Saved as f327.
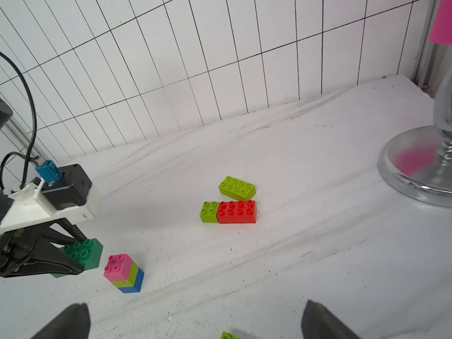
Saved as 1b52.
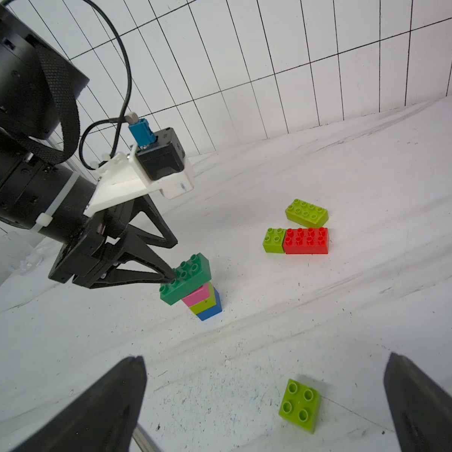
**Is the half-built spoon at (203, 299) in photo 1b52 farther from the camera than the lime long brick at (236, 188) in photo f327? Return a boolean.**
false

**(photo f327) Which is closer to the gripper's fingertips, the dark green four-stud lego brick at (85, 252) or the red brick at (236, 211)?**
the dark green four-stud lego brick

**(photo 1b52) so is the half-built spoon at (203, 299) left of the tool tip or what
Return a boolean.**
true

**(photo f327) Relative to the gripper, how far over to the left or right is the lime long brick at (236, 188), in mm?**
right 76 millimetres

